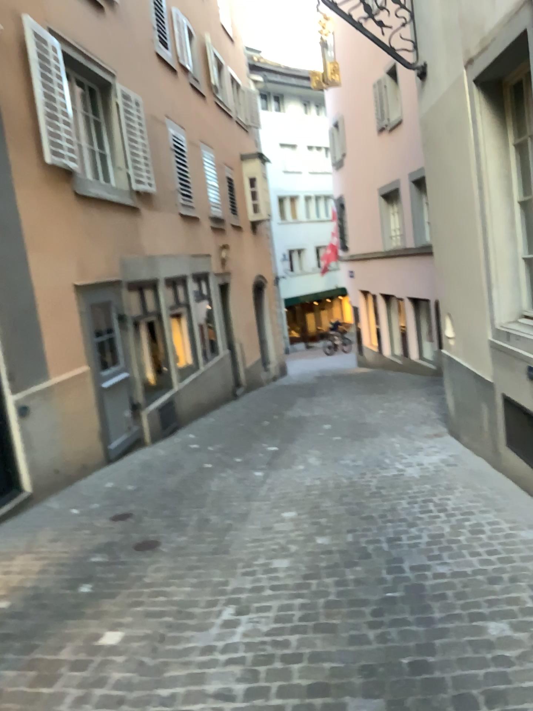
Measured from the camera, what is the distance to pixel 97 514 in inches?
184

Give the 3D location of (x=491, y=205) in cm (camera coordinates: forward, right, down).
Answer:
(422, 161, -101)

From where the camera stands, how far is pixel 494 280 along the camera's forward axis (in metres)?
4.30

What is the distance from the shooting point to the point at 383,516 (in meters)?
3.91

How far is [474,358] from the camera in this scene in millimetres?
4727

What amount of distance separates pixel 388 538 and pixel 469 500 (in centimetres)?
81

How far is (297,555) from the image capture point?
343 centimetres

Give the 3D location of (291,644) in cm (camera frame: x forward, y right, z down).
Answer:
(246, 11, 123)

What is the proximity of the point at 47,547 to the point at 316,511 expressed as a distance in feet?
6.11

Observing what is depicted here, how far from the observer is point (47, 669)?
2512 mm

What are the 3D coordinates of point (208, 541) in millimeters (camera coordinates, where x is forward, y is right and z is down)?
(3867, -372, 1263)

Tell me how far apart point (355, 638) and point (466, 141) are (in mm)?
3423

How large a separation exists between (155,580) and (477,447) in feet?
9.57

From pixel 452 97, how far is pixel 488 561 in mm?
3280

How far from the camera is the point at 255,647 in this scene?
2.48 m

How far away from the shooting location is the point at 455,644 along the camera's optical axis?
231 cm

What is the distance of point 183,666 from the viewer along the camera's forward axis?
2408 millimetres
